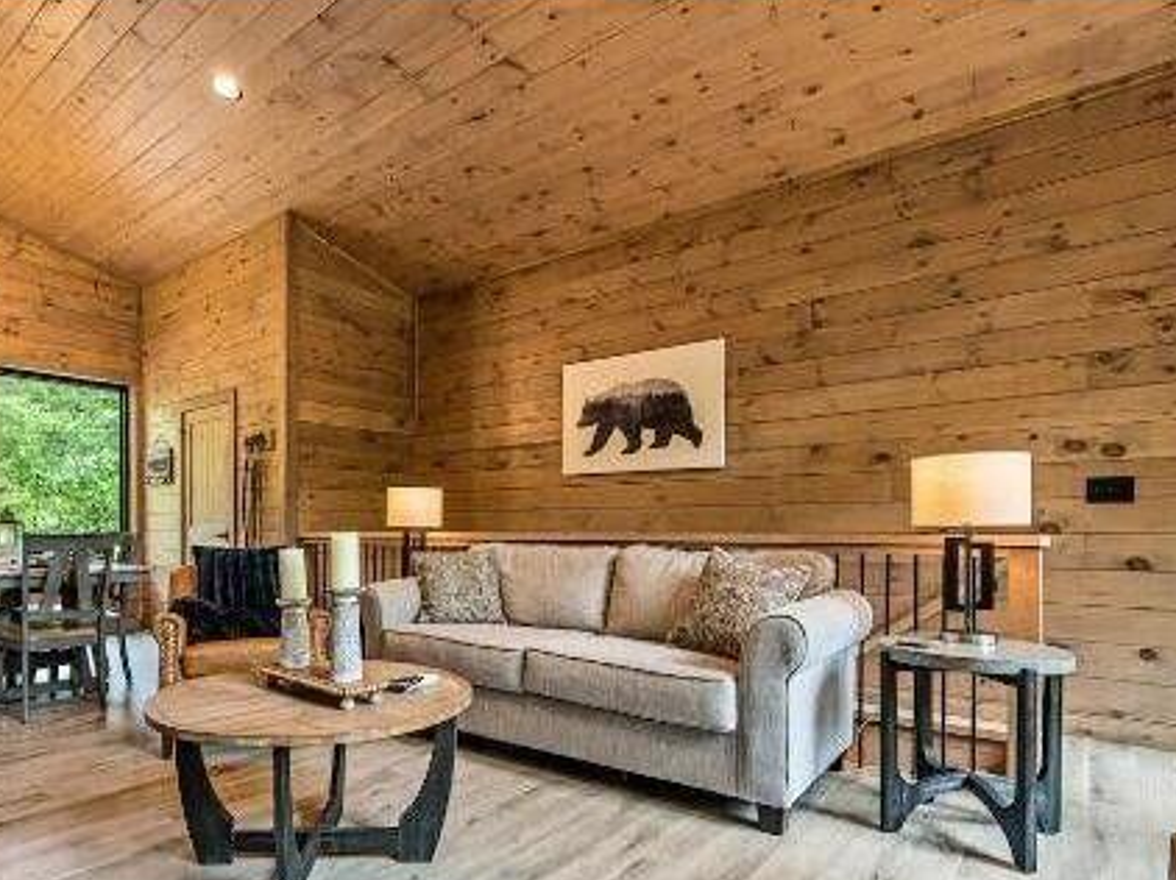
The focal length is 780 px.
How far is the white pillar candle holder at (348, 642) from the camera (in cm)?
219.3
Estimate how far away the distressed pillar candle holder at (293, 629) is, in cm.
236.3
